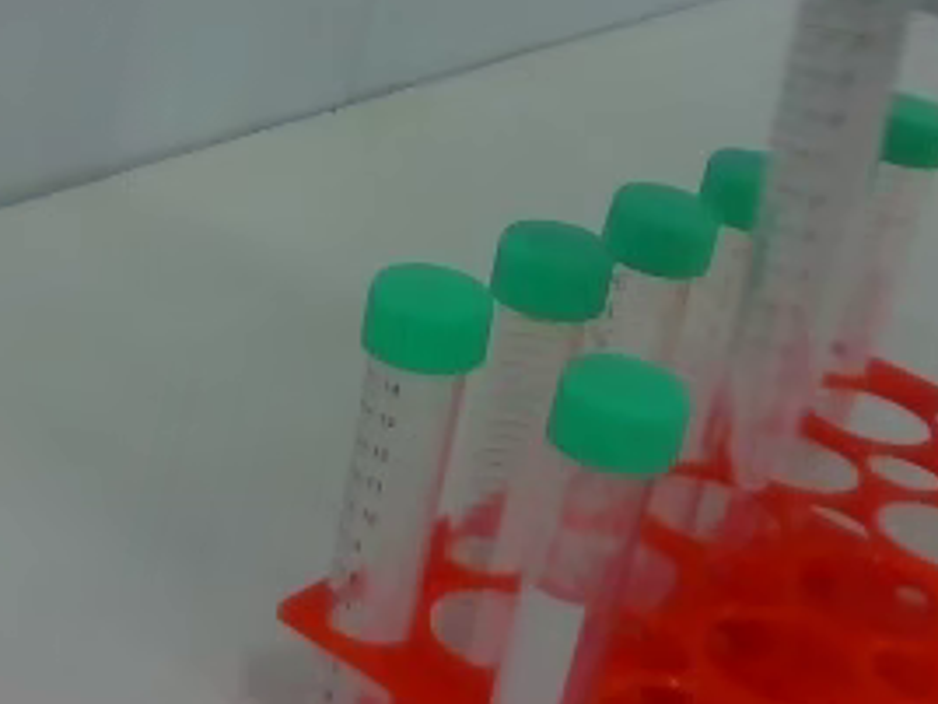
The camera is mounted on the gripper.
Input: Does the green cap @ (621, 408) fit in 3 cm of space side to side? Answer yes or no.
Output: yes
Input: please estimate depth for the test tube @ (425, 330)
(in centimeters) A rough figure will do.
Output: The distance between the lens and the test tube @ (425, 330) is 34 cm.
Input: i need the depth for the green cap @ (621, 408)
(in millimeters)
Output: The camera sees the green cap @ (621, 408) at a depth of 319 mm.
